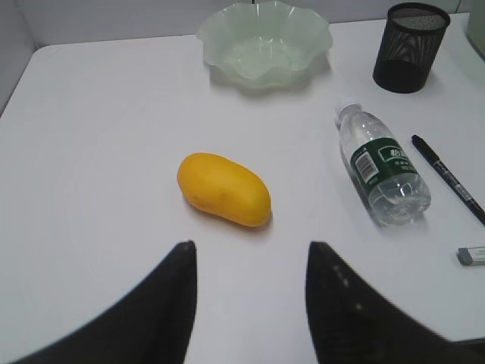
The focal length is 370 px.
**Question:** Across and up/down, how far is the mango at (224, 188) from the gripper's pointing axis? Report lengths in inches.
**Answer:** Shift 0.9 inches left and 3.3 inches down.

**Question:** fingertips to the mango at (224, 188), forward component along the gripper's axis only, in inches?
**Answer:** The mango at (224, 188): 10.2 inches.

